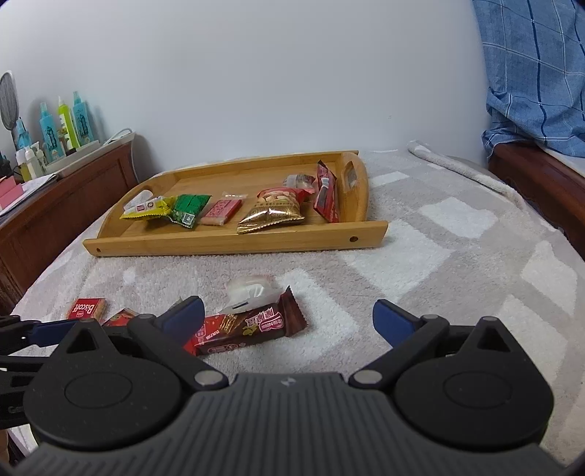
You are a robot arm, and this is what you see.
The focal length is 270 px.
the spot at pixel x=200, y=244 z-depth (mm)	271
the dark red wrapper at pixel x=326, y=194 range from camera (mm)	288
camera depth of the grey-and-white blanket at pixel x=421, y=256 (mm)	234
